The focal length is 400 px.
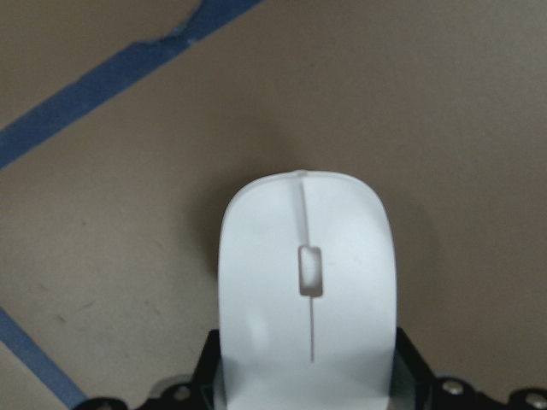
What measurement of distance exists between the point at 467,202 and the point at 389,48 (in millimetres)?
63

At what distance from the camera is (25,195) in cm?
13.4

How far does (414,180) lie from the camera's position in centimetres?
14.3

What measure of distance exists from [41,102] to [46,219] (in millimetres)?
40

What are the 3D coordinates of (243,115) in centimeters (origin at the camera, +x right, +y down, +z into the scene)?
(-1.2, -2.9, 13.2)

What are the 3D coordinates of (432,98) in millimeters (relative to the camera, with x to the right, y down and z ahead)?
(53, -35, 135)

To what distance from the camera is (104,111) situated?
12.8cm

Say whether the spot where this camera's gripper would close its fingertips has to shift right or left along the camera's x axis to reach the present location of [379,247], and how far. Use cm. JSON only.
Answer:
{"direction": "right", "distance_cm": 2.3}

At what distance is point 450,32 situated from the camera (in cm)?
12.8

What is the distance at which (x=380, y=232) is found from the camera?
5.23 inches

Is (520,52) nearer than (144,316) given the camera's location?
Yes

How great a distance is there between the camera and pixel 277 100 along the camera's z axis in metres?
0.131

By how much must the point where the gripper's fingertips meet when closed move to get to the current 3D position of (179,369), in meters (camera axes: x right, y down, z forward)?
(-0.051, 0.008, 0.001)

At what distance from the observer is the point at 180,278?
0.148 meters

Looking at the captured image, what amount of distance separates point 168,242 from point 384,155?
0.273 feet

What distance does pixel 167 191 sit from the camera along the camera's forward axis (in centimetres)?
13.8

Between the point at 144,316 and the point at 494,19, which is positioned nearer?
the point at 494,19

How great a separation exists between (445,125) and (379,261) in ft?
0.175

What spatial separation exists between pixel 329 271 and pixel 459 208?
0.058 meters

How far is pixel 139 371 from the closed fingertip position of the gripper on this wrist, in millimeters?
68

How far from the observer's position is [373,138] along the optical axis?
0.137 metres

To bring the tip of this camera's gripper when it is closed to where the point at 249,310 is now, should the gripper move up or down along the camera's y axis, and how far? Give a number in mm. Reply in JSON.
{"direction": "up", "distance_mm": 25}

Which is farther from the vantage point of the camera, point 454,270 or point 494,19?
point 454,270

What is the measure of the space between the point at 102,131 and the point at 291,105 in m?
0.063

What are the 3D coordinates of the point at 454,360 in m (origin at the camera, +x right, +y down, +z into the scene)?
(0.075, 0.068, 0.169)
